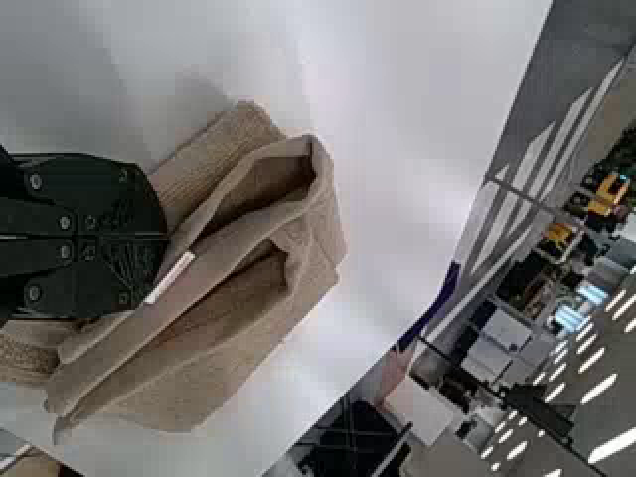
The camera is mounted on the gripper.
Q1. Which has the larger distance to the camera, the surface at <221, 193> or the surface at <352, 20>?
A1. The surface at <352, 20>

Q2. Can you tell how far the surface at <551, 330> is from the camera (meters)?
A2. 8.567 metres

Q3. From this vantage point, how far off is the surface at <601, 404> (meters)?
A3. 6.394 metres

Q4. How much farther from the camera is the surface at <462, 289> than the surface at <277, 267> (meters)?
A4. 5.406 metres

